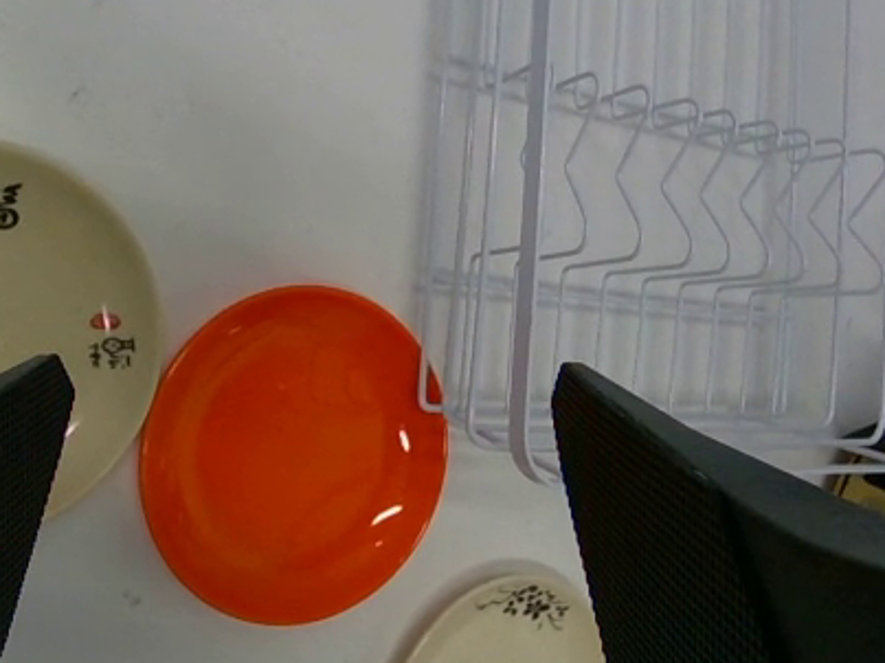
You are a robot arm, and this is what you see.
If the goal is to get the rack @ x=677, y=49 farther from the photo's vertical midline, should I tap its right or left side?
left

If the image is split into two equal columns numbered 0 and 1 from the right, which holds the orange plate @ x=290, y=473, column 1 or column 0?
column 1

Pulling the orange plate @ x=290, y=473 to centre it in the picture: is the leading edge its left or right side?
right

